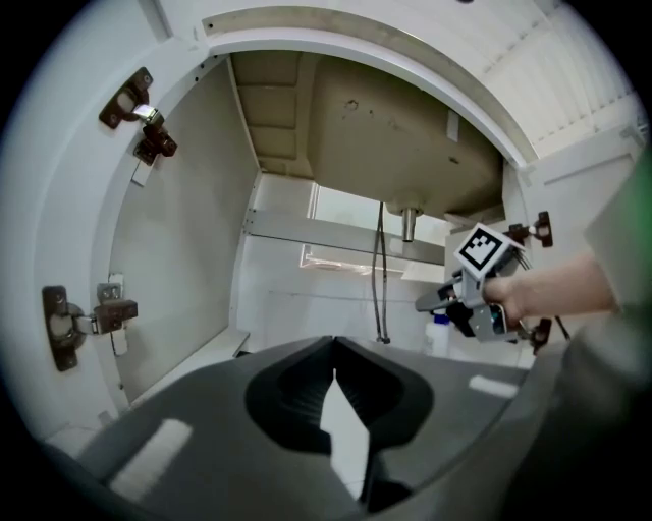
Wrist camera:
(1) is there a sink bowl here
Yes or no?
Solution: yes
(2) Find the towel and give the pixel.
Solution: not in frame
